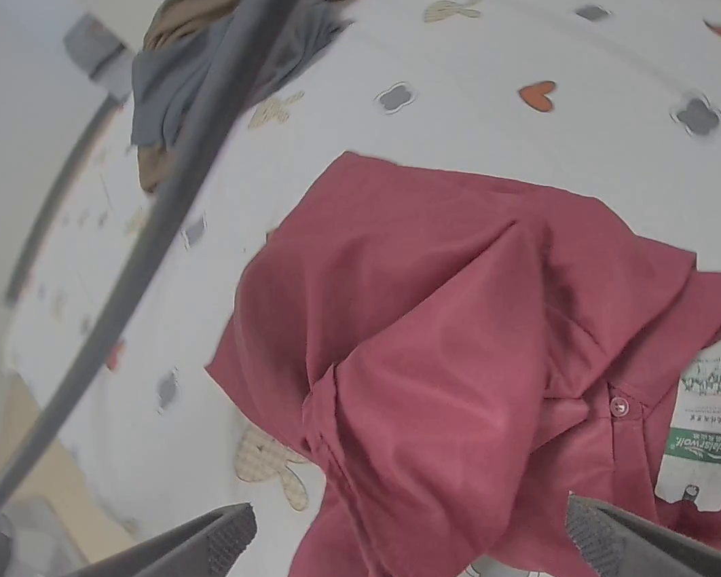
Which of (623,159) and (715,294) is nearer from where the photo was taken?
(715,294)

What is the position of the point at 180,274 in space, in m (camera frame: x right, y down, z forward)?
(-0.209, -0.020, 0.395)

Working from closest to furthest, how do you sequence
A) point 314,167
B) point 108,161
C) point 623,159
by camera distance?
point 623,159 → point 314,167 → point 108,161

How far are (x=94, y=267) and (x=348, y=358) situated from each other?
582 millimetres

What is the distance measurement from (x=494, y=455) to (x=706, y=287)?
6.09 inches

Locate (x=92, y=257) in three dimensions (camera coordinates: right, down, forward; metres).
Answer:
(-0.474, -0.066, 0.556)

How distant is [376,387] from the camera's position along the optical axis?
15.2 centimetres

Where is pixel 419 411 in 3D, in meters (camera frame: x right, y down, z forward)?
(0.024, 0.051, 0.140)

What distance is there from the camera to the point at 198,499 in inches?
10.72

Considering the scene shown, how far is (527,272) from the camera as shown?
0.457ft

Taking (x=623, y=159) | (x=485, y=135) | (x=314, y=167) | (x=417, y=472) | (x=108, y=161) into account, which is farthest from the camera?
(x=108, y=161)

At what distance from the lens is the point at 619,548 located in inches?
2.08

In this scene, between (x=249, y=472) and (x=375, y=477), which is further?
(x=249, y=472)

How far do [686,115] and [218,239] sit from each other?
1.529 feet

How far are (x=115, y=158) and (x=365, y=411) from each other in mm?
852

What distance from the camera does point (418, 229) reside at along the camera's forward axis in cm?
16.5

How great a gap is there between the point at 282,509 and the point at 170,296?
0.271 m

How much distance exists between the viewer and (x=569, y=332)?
14.4cm

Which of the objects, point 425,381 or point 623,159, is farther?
point 623,159

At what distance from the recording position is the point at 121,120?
0.817 metres

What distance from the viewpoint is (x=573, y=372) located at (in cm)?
13.9

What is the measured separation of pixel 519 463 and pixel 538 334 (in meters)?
0.056

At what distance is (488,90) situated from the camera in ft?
0.992
